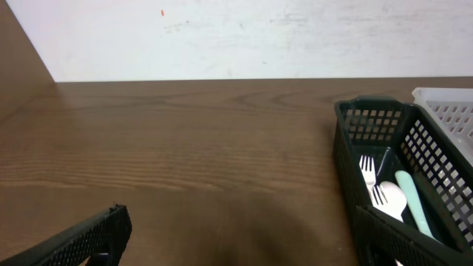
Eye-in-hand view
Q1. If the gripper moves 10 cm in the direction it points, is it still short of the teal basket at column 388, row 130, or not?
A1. yes

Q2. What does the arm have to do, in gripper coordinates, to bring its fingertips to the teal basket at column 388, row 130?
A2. right: 24.7 cm; down: 9.5 cm; forward: 28.5 cm

